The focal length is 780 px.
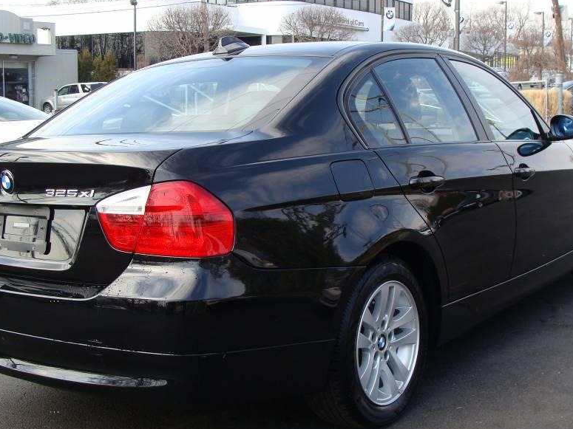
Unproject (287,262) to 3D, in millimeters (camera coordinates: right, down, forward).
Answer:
(5, 176, 2844)

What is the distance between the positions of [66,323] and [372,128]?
61.9 inches

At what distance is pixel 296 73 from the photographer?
3532mm

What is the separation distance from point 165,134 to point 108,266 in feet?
2.37

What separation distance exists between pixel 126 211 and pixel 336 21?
214 feet

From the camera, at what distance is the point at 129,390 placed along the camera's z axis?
2.75 metres

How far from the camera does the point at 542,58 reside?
61026 mm

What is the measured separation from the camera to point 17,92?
1591 inches

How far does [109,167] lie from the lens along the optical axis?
9.10 ft

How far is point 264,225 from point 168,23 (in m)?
54.4

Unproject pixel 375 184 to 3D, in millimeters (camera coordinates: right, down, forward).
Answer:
(371, -127, 3253)

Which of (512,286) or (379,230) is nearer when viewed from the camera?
(379,230)

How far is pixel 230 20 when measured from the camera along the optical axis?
208 feet

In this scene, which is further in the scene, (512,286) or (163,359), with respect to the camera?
(512,286)

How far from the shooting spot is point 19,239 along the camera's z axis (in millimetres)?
2979

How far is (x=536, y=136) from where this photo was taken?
4714mm

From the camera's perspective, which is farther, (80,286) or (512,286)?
(512,286)

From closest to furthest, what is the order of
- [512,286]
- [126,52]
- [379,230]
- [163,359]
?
[163,359], [379,230], [512,286], [126,52]

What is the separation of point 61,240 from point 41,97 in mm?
41063

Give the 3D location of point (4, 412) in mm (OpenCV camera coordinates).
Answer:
(-1320, 928, 3627)

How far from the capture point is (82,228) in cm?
280

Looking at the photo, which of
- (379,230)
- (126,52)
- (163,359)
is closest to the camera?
(163,359)

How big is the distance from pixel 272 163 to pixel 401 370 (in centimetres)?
118
